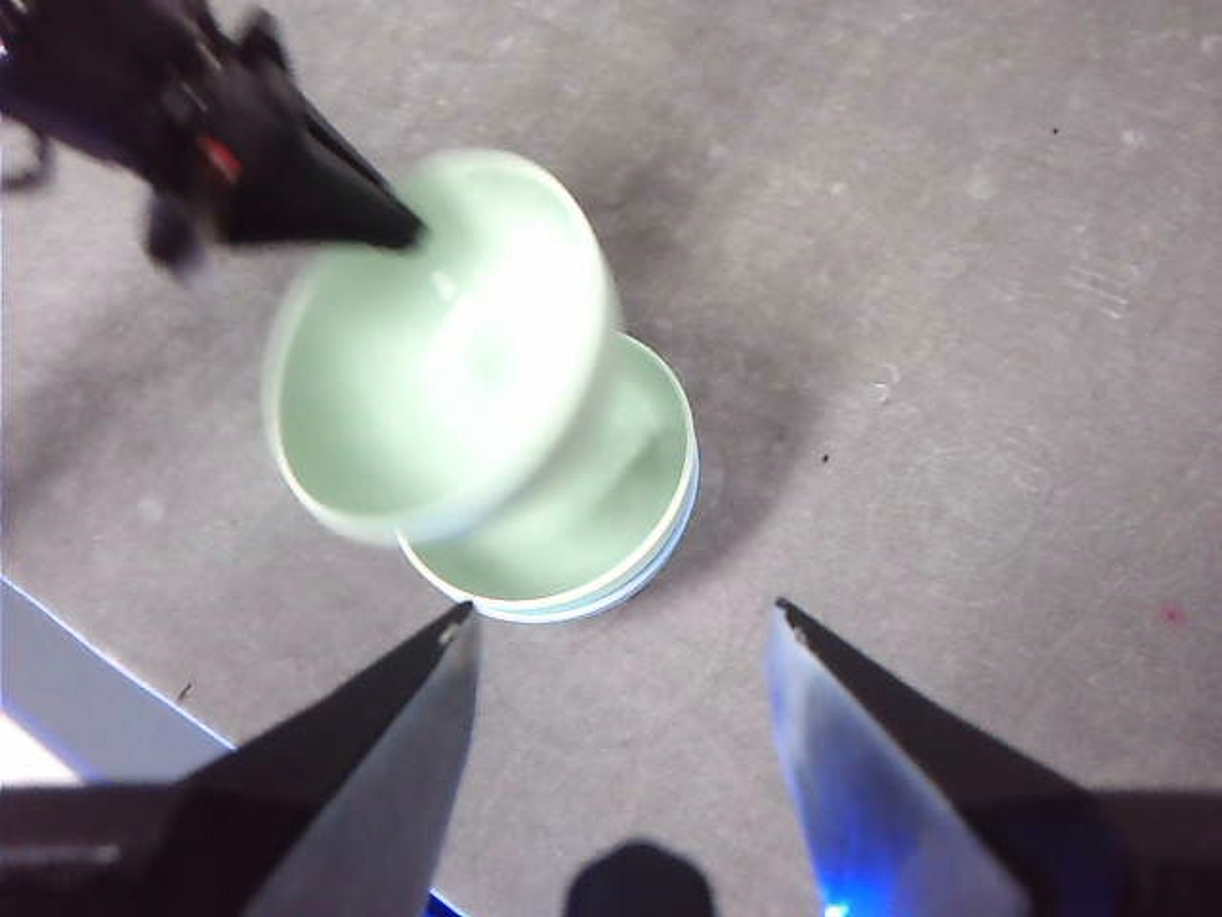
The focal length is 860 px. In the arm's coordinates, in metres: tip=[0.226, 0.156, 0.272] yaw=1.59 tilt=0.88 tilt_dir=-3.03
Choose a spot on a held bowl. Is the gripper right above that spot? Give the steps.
Held bowl: pixel (440, 344)
Going straight down, the gripper lands at: (688, 817)
Offset right in the image ≈ -0.093 m
Offset up in the image ≈ 0.169 m
Image right, in the arm's axes = (cos(yaw), sin(yaw)) = (cos(1.59), sin(1.59)) = (-0.019, 1.000)
Image up, in the arm's axes = (-sin(yaw), cos(yaw)) = (-1.000, -0.019)
Move = offset right × image right + offset up × image up = -0.093 × (-0.019, 1.000) + 0.169 × (-1.000, -0.019) = (-0.167, -0.096) m
Target = tip + move = (0.226, 0.156) + (-0.167, -0.096) = (0.059, 0.060) m
Distance to move = √((-0.167)² + (-0.096)²) = 0.193 m
Lined up (within 0.02 m)? 0.193 ≥ 0.02, so no
